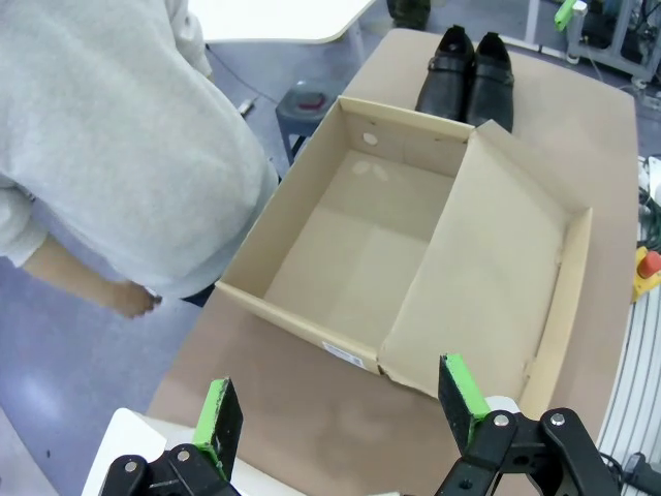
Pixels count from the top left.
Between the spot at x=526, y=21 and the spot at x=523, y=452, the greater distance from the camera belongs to the spot at x=526, y=21.
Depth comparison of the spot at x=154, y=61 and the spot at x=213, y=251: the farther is the spot at x=213, y=251.
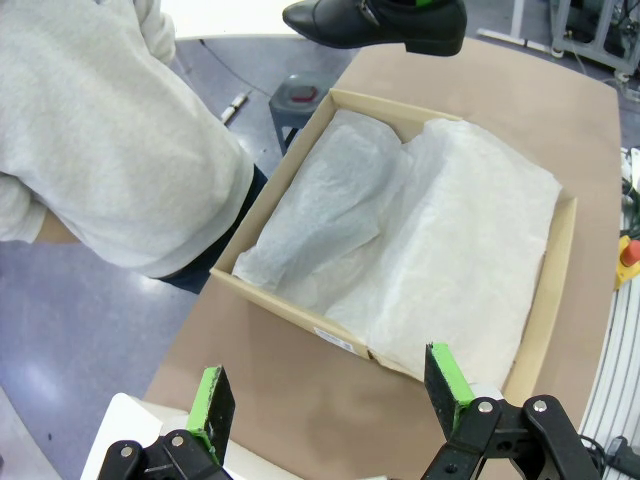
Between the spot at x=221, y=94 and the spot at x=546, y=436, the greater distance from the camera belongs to the spot at x=221, y=94.
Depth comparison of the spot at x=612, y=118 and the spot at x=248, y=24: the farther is the spot at x=248, y=24.
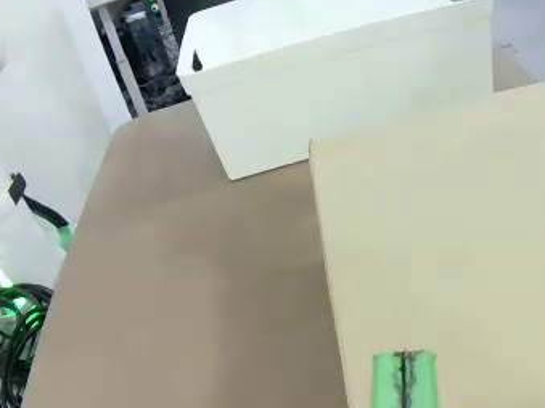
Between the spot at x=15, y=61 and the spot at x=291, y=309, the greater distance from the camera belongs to the spot at x=15, y=61.
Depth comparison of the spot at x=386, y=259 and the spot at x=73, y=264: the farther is the spot at x=73, y=264.
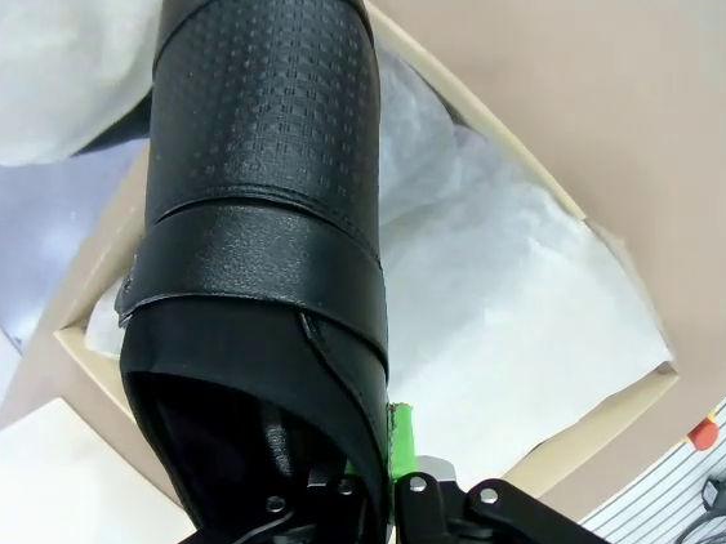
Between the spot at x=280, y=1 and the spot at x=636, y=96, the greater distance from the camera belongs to the spot at x=636, y=96.
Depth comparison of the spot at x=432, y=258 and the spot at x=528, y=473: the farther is the spot at x=528, y=473.
